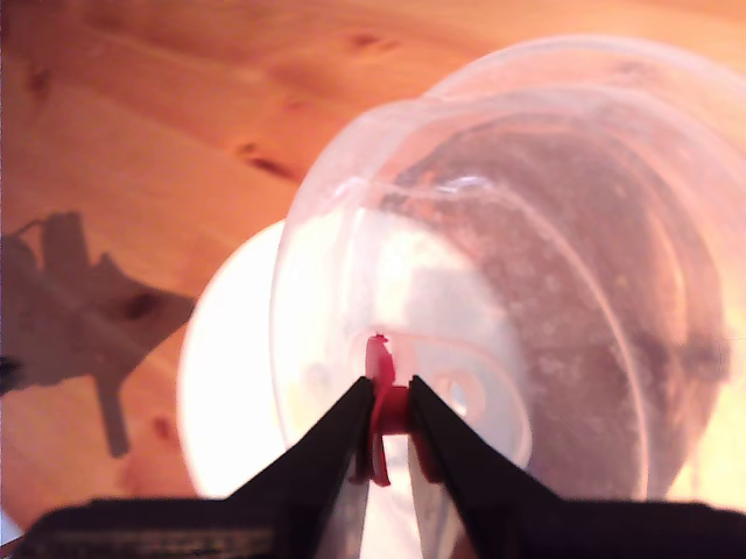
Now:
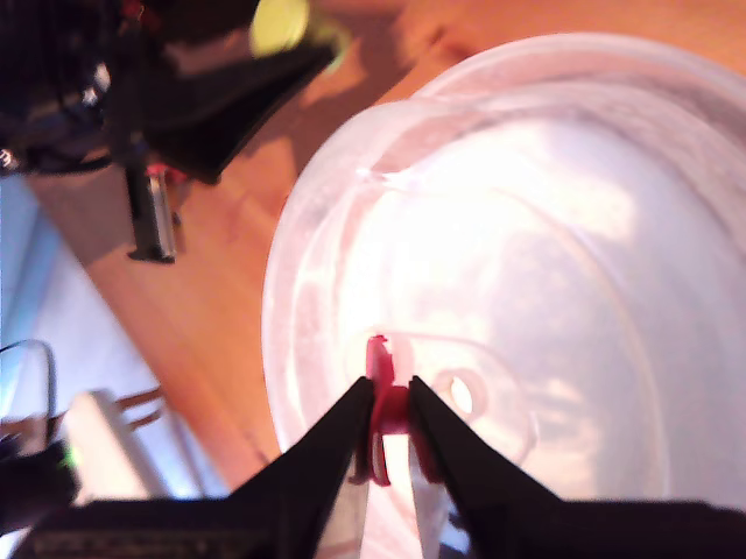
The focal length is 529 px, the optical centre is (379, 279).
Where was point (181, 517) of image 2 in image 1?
on the gripper
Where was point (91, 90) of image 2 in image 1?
out of view
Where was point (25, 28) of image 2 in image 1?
out of view
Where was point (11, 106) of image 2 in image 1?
out of view
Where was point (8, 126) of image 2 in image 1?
out of view
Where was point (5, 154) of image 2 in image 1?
out of view
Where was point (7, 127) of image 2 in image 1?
out of view
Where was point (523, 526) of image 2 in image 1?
on the gripper
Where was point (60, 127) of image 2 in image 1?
out of view
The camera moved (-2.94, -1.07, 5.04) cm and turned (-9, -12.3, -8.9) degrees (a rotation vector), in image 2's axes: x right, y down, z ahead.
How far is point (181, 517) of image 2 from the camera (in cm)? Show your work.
In image 1: it moves with the camera, so can't triangulate
Depth ≈ 5.5 cm
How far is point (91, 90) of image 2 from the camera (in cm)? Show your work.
In image 1: out of view, so can't triangulate
Depth ≈ 20.6 cm
